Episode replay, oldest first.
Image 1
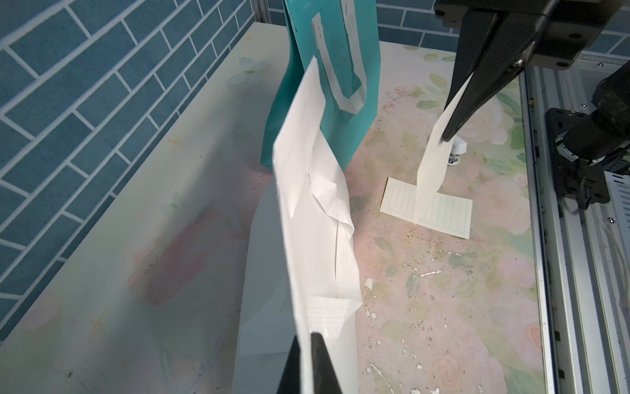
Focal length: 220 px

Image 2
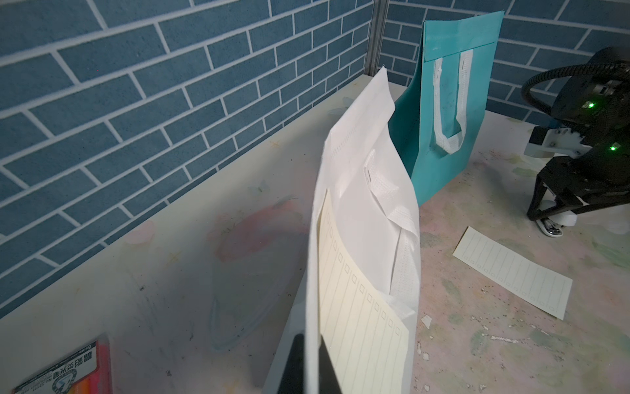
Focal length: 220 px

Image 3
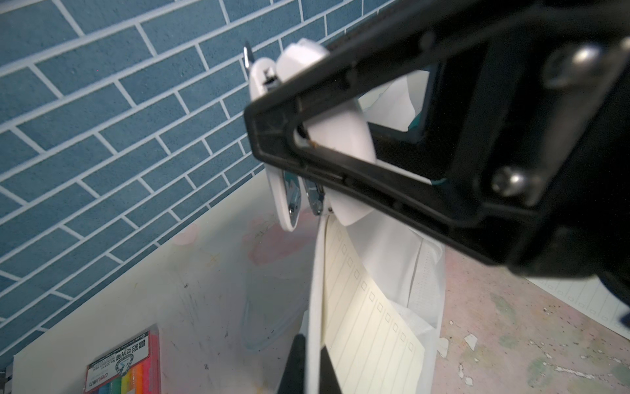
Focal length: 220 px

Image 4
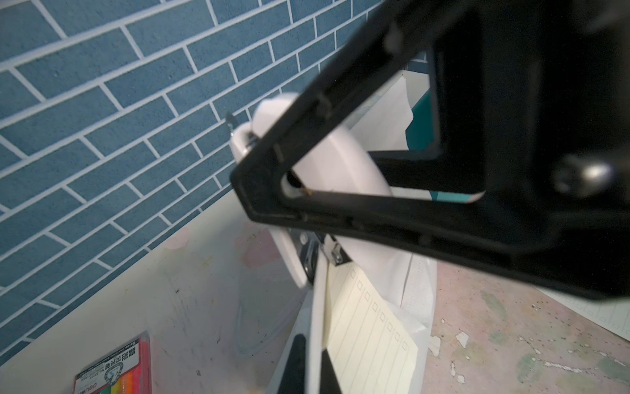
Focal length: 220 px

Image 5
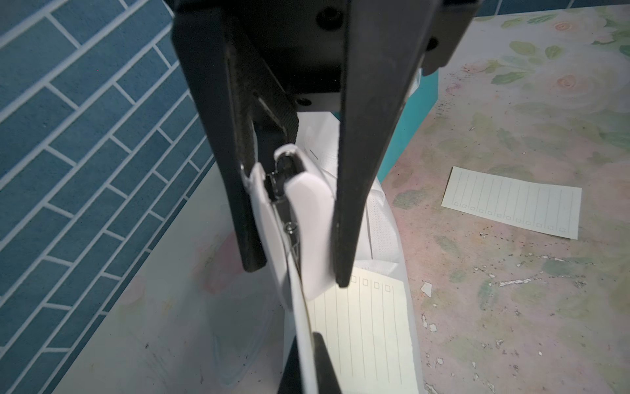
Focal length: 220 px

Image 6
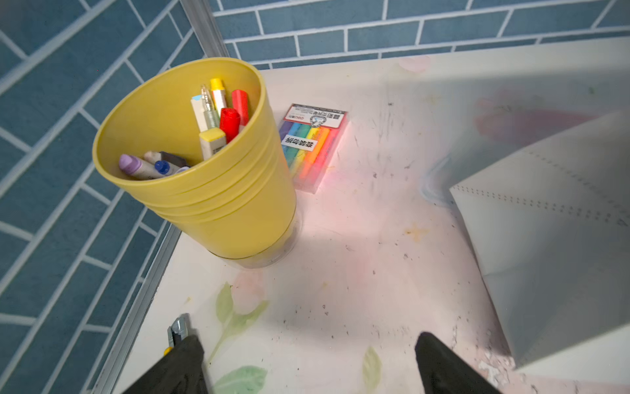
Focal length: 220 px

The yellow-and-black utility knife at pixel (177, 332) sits 23.3 cm from the camera.
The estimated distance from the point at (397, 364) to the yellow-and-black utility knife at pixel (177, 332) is 22.0 cm.
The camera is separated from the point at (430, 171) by 27.4 cm.
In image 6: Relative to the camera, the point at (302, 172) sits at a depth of 29.2 cm.
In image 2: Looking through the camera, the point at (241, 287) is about 33.9 cm away.
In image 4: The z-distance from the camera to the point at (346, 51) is 5.2 cm.
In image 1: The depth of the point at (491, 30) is 15.3 cm.
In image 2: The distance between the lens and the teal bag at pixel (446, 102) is 31.7 cm.
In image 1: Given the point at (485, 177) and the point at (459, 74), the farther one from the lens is the point at (485, 177).
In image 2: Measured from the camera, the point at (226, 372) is 27.8 cm away.
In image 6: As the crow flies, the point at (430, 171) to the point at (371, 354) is 20.6 cm.
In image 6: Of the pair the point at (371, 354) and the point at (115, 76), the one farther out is the point at (115, 76).
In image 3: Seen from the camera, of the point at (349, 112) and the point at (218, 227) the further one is the point at (218, 227).
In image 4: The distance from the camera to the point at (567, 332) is 26.1 cm.
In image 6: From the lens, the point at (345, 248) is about 24.7 cm away.
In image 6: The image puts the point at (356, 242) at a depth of 24.8 cm.
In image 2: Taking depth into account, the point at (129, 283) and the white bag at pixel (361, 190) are 39.0 cm apart.
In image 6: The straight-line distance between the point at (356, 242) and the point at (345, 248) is 1.4 cm.
